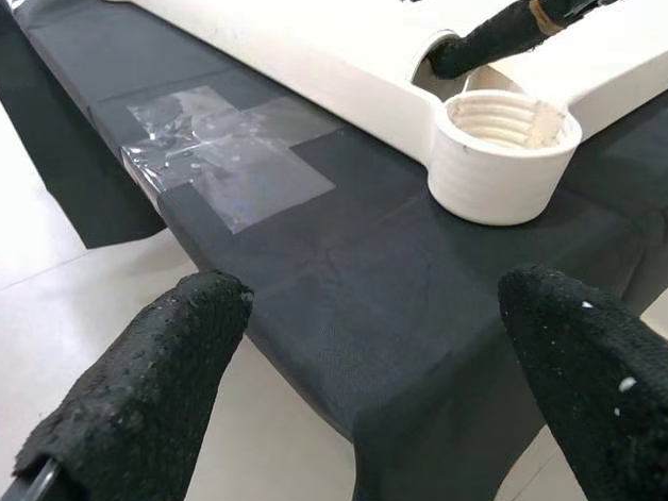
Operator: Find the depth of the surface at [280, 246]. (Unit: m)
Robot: 0.199m
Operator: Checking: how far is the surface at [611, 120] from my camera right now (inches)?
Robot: 10.8in
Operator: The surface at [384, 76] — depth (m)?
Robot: 0.247m
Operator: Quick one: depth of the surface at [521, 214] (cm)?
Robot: 20.6cm
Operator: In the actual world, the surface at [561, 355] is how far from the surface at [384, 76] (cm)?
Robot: 20.6cm
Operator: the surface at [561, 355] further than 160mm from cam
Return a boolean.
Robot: false
